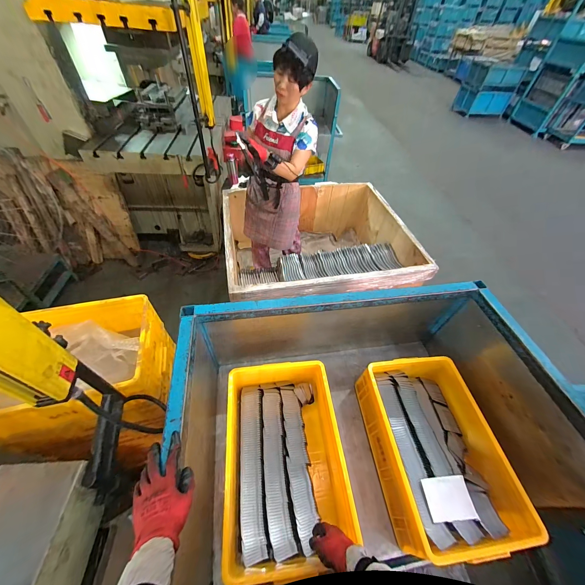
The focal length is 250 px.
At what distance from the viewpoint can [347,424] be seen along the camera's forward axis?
94.2 cm

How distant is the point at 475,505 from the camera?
691 millimetres

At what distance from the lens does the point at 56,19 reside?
134.2cm

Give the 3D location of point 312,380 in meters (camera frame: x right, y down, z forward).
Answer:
(0.075, 0.334, 0.950)

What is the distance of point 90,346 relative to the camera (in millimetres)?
878

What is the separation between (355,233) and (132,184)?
2.122 metres

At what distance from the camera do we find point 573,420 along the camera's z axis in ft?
2.064

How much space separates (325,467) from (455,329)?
712 mm

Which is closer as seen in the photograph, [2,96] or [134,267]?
[2,96]

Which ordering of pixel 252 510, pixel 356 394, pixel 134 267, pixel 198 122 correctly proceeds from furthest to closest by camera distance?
1. pixel 134 267
2. pixel 198 122
3. pixel 356 394
4. pixel 252 510

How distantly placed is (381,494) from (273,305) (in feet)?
2.361

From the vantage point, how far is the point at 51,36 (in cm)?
149.2

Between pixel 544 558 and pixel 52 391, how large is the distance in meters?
1.980

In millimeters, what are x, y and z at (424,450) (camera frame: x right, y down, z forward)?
(412, 492, 778)

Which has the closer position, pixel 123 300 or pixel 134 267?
pixel 123 300

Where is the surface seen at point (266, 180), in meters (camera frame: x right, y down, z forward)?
(-0.162, -0.702, 1.561)

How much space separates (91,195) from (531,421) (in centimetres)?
306.2

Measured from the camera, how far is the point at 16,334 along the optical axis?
1.038 ft

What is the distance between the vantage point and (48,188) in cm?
202.7

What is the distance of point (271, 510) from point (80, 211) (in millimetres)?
2645

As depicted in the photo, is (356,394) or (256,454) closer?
(256,454)

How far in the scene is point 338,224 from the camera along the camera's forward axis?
2.629 m

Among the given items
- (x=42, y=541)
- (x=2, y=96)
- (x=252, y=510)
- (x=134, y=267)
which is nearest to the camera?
(x=42, y=541)
